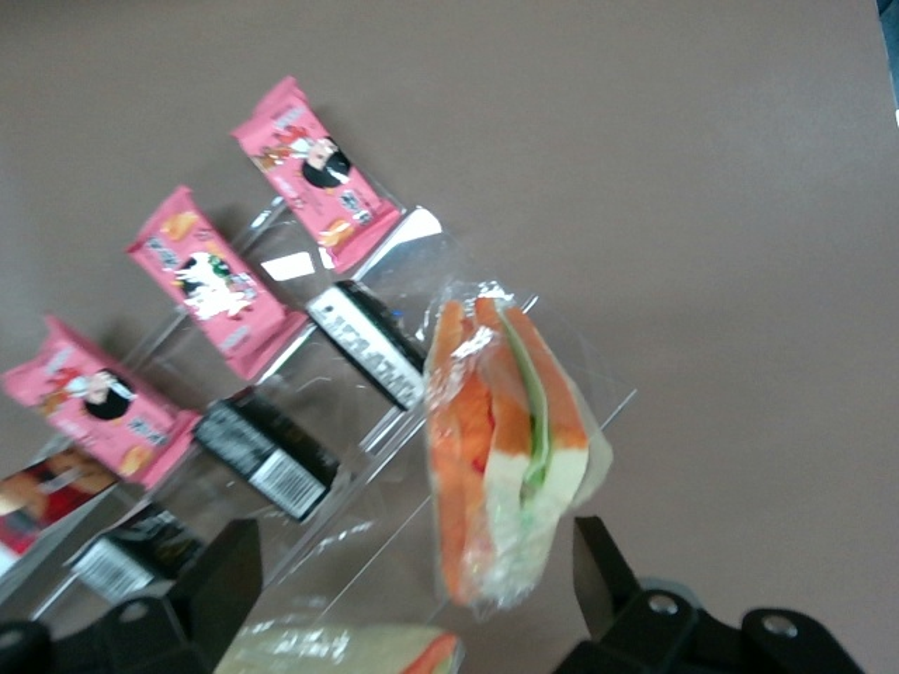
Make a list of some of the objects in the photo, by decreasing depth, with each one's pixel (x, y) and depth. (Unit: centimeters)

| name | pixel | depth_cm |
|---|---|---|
| clear plastic display stand | [367, 553] | 42.5 |
| pink snack package | [346, 216] | 35.0 |
| pink snack package | [177, 245] | 34.0 |
| pink snack package | [82, 392] | 34.0 |
| black snack package | [151, 545] | 28.6 |
| black snack package | [278, 458] | 27.6 |
| black snack package | [349, 313] | 27.4 |
| wrapped sandwich | [514, 445] | 17.3 |

